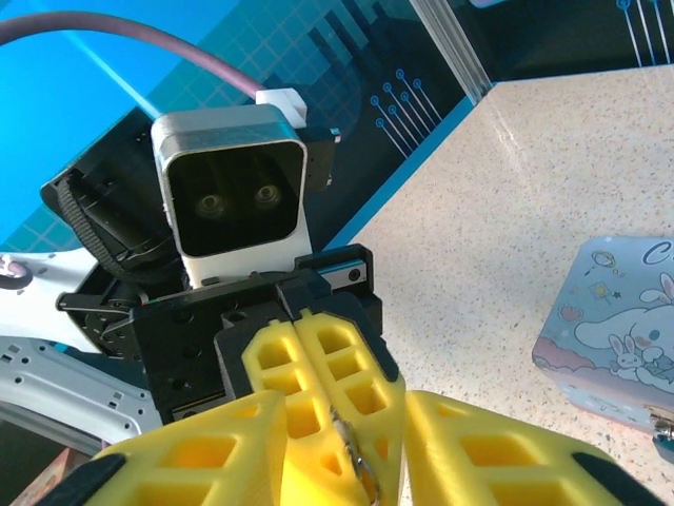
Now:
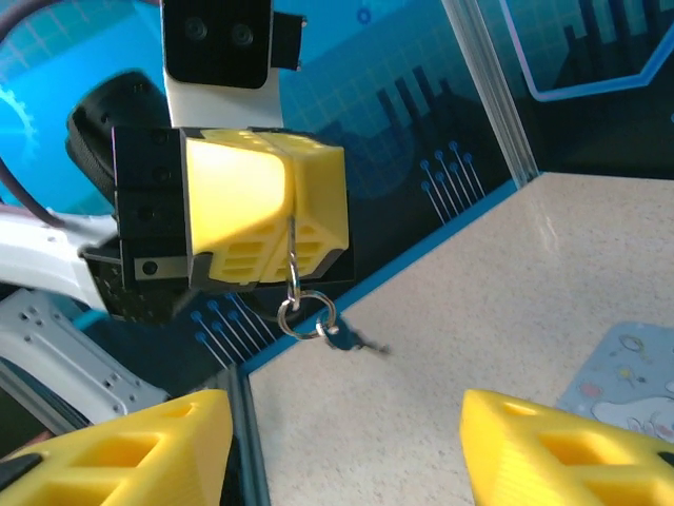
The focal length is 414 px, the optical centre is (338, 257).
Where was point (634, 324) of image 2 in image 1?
[604, 238]
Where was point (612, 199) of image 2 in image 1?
[568, 101]
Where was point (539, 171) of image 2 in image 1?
[492, 82]
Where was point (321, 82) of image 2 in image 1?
[247, 35]
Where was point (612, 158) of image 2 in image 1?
[562, 56]
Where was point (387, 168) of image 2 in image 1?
[336, 112]
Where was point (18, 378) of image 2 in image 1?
[20, 410]
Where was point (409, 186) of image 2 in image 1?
[363, 126]
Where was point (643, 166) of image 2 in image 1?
[594, 58]
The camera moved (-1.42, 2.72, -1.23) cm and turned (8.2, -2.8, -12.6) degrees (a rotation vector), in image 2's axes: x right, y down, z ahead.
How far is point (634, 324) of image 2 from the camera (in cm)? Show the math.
Same point in image 1: (604, 238)
Lens distortion: small
With the camera's turn undone = (604, 238) rotated by (-8.2, 2.8, 12.6) degrees = (628, 361)
Shift in y = 361 - 324 = 37 px
Pixels from centre = 361 - 257 = 104 px
Depth = (focal length * move down - pixels from centre * move ahead) / shift = (414 * 2.72 - 104 * (-1.23)) / 37 = (1126.08 - (-127.92)) / 37 = 1254 / 37 = 33.9 cm
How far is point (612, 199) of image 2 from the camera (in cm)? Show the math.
Same point in image 1: (568, 101)
Lens distortion: small
With the camera's turn undone = (568, 101) rotated by (-8.2, 2.8, 12.6) degrees = (609, 216)
Shift in y = 216 - 199 = 17 px
Pixels from centre = 216 - 257 = -41 px
Depth = (focal length * move down - pixels from centre * move ahead) / shift = (414 * 2.72 - (-41) * (-1.23)) / 17 = (1126.08 - 50.43) / 17 = 1075.65 / 17 = 63.3 cm
